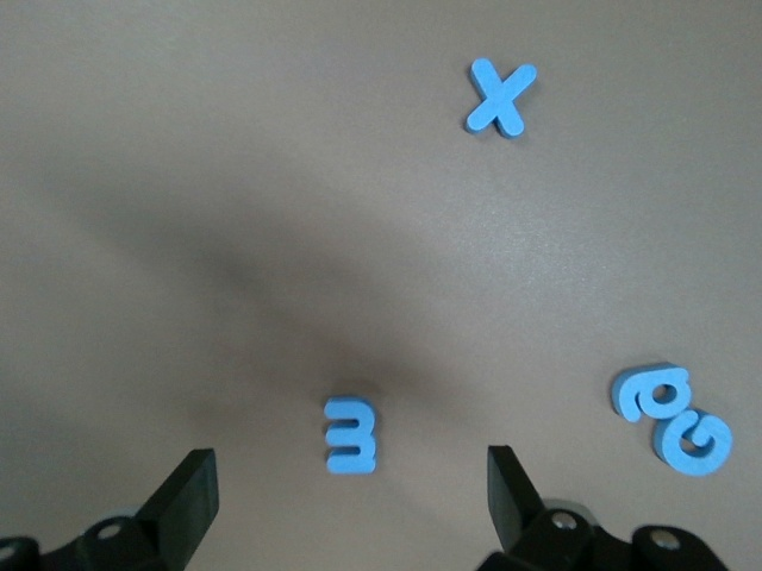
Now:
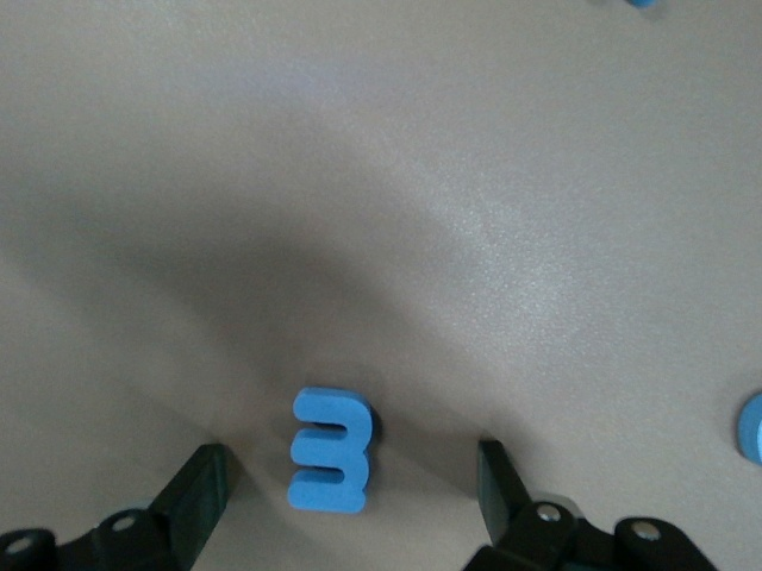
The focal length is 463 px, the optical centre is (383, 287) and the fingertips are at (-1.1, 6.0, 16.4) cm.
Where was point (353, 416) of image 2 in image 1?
[362, 413]
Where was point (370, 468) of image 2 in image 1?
[376, 443]
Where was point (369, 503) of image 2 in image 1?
[378, 466]
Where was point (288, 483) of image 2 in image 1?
[326, 458]
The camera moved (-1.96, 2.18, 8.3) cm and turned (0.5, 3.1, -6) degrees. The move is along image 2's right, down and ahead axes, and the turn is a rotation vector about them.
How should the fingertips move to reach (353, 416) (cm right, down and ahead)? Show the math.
In image 1: (362, 413)
Lens distortion: small
Corrected for the turn = (362, 413) rotated by (-0.5, -3.1, 6) degrees = (323, 414)
Parallax in x = 323 − 353 = -30 px
Pixels from centre = 323 − 383 = -60 px
Depth = (focal length × move right − pixels from centre × move ahead) / parallax = (463 × (-1.96) − (-60) × 8.3) / (-30) = (-907.48 − (-498)) / (-30) = -409.48 / (-30) = 13.6 cm
Right of the camera = (x − centre x) × depth / focal length = (353 − 383) × 13.6 / 463 = -0.9 cm
Down from the camera = (y − centre y) × depth / focal length = (416 − 287) × 13.6 / 463 = 3.8 cm
From the fingertips = (right, down, depth) − fingertips = (-0.9, 3.8, 13.6) − (-1.1, 6.0, 16.4) = (0.2, -2.2, -2.8) cm
Between the fingers? no
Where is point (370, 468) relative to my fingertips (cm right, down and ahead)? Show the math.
In image 1: (376, 443)
Lens distortion: small
Corrected for the turn = (376, 443) rotated by (-0.5, -3.1, 6) degrees = (334, 445)
Parallax in x = 334 − 370 = -36 px
Pixels from centre = 334 − 383 = -49 px
Depth = (focal length × move right − pixels from centre × move ahead) / parallax = (463 × (-1.96) − (-49) × 8.3) / (-36) = (-907.48 − (-406.7)) / (-36) = -500.78 / (-36) = 13.9 cm
Right of the camera = (x − centre x) × depth / focal length = (370 − 383) × 13.9 / 463 = -0.4 cm
Down from the camera = (y − centre y) × depth / focal length = (468 − 287) × 13.9 / 463 = 5.4 cm
From the fingertips = (right, down, depth) − fingertips = (-0.4, 5.4, 13.9) − (-1.1, 6.0, 16.4) = (0.7, -0.6, -2.5) cm
Between the fingers? yes
